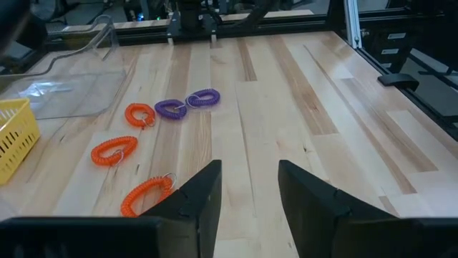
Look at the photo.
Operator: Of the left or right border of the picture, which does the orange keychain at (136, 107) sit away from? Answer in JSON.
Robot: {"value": "right"}
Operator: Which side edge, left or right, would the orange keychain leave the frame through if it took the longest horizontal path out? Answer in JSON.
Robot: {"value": "right"}
